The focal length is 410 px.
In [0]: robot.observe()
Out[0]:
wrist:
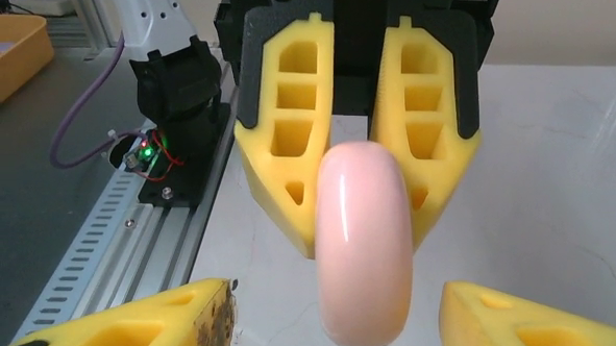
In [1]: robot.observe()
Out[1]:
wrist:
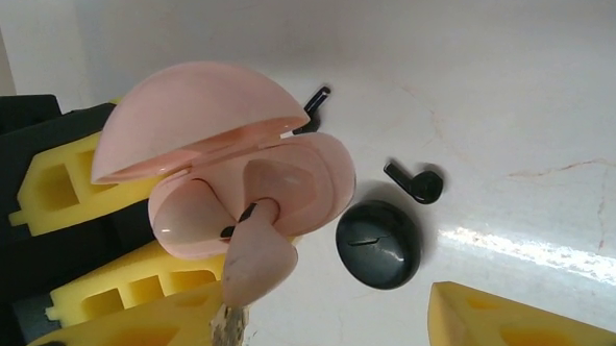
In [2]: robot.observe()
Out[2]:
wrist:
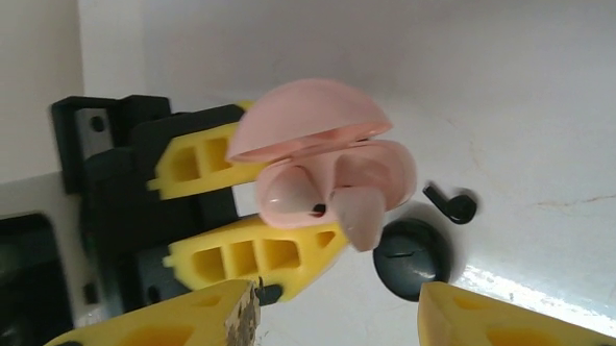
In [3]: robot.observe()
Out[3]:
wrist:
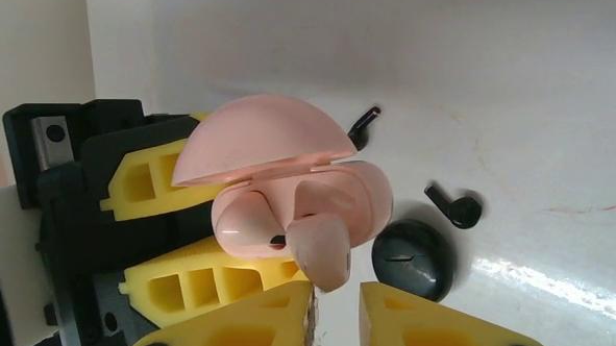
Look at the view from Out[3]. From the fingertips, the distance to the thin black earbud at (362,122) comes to 6.4 inches.
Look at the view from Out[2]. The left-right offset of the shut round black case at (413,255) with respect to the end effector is 1.8 inches right.
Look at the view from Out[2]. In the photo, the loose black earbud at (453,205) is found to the right of the gripper.
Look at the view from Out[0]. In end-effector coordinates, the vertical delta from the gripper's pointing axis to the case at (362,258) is 0.7 inches up.
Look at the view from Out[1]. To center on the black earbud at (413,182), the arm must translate right.
